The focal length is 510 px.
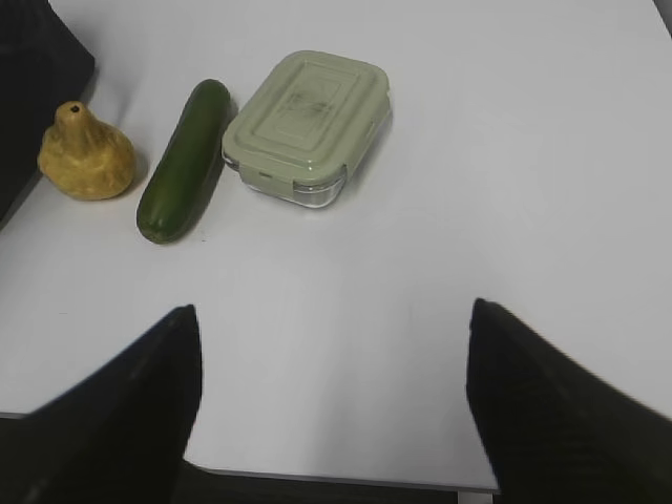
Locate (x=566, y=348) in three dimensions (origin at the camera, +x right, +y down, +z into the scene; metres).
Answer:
(0.156, 0.079, 0.355)

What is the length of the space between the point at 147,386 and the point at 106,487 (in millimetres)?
19

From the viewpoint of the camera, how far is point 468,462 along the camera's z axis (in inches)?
12.47

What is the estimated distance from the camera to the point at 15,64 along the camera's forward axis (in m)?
0.417

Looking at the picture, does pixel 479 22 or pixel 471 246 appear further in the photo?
pixel 479 22

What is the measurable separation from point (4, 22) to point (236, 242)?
24.9cm

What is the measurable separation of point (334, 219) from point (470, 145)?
0.147 metres

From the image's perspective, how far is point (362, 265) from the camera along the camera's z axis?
0.400m

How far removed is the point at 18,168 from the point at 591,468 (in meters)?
0.478

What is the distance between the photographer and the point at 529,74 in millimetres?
520

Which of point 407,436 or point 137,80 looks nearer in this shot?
point 407,436

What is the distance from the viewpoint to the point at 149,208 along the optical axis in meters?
0.394

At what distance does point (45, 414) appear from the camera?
3.02 inches

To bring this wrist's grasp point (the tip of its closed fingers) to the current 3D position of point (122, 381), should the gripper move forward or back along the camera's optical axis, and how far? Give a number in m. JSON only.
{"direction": "back", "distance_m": 0.036}

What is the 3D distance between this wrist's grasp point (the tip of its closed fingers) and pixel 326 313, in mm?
258

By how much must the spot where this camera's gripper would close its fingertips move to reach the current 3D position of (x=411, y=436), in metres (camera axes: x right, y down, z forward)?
(0.047, 0.103, 0.205)

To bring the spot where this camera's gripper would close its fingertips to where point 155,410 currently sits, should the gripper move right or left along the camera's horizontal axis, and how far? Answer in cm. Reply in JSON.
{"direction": "left", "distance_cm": 3.2}

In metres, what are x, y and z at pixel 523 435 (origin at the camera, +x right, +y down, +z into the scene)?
(0.033, 0.036, 0.091)

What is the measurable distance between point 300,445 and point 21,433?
0.276m

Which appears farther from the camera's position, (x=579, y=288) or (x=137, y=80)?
(x=137, y=80)

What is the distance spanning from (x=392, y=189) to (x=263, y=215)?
11.2 cm

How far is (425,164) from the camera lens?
0.457 metres

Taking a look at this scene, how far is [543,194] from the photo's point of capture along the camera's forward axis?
432mm

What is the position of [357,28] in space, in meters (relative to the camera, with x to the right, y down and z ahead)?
(0.021, -0.227, 0.574)

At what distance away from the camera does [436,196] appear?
1.428 feet
